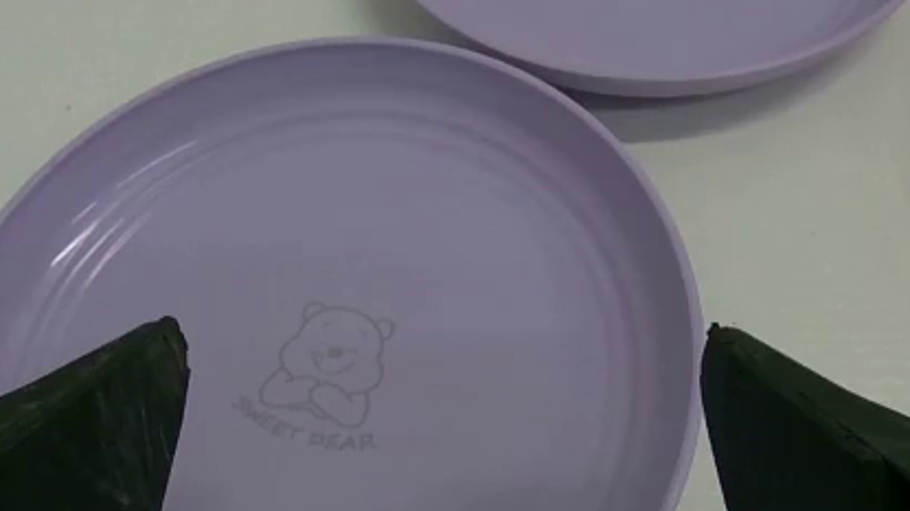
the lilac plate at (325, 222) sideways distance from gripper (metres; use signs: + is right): -0.041
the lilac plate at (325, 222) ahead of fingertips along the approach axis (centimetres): 9.2
